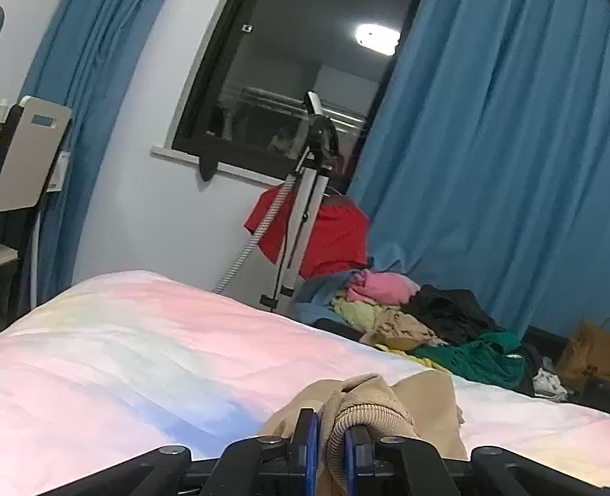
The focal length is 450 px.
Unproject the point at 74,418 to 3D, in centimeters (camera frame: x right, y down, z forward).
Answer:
(-20.2, 14.0, 32.6)

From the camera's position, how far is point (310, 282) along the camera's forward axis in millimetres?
1583

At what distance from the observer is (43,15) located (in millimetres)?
1454

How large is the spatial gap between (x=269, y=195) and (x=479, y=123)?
87.3 cm

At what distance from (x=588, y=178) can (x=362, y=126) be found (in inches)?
40.20

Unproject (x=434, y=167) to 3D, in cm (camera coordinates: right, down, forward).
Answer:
(49.6, -32.1, 166.2)

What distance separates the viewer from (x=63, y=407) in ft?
1.09

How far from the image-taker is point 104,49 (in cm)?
156.6

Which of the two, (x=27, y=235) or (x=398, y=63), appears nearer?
(x=27, y=235)

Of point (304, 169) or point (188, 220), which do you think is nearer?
point (304, 169)

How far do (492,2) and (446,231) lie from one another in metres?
1.01

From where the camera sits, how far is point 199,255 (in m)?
1.76

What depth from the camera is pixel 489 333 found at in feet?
4.54

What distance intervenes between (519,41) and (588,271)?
105.7cm

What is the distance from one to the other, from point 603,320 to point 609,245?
367 mm

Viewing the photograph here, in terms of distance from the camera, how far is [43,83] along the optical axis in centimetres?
155.3

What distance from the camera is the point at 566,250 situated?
1.70m

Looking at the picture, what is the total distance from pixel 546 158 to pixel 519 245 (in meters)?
0.39

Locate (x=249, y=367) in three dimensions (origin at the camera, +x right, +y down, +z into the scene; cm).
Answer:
(-7.2, 15.1, 55.1)

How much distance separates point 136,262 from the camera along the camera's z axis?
1763mm

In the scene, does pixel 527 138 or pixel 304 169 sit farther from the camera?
pixel 527 138
